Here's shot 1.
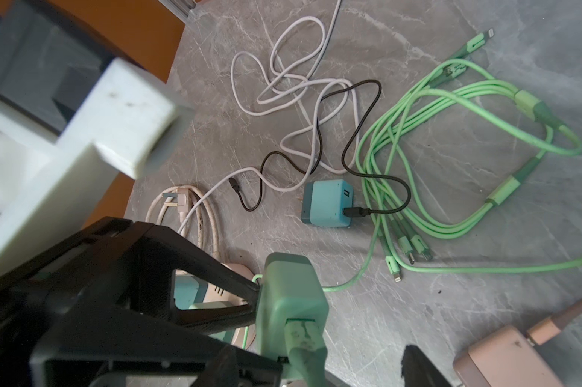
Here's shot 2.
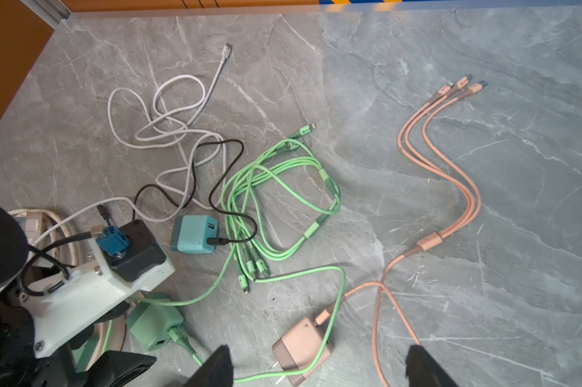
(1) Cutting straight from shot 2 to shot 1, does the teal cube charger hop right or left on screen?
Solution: right
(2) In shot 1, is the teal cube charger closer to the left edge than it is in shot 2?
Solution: no
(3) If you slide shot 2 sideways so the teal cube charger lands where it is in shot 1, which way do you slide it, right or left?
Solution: right
